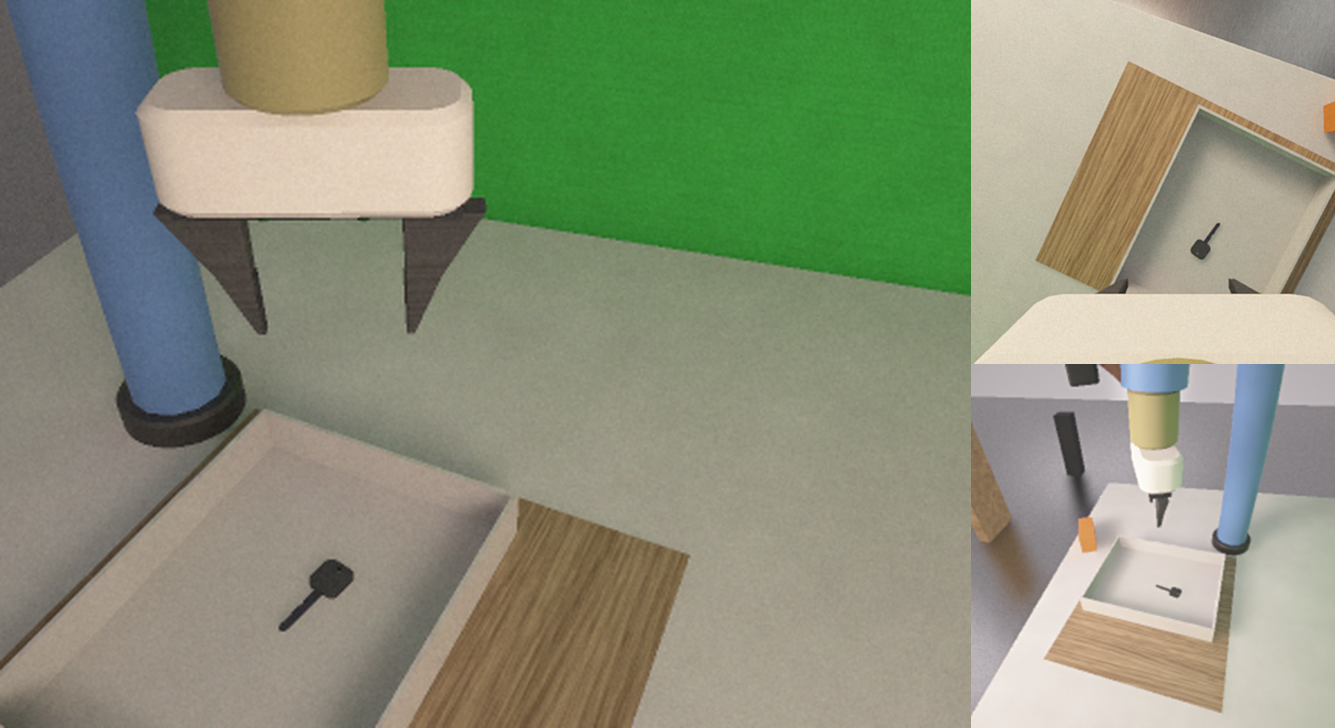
How far is pixel [1145, 250] from me, looking through this camera? No need to be exact. Say it as you would aloud. Answer: Thirty-nine centimetres
Straight-line distance, the key at pixel [1203, 245] to the tray at pixel [1236, 195]? No need to be exact. Say it as you would aloud. Answer: Eight centimetres
Check: the key at pixel [1203, 245] nearer than 59 centimetres to camera? Write 1 for yes and 0 for no. Answer: 1
What's the camera depth reading for the tray at pixel [1236, 195]? No need to be exact. Say it as you would aloud. Answer: Thirty-seven centimetres
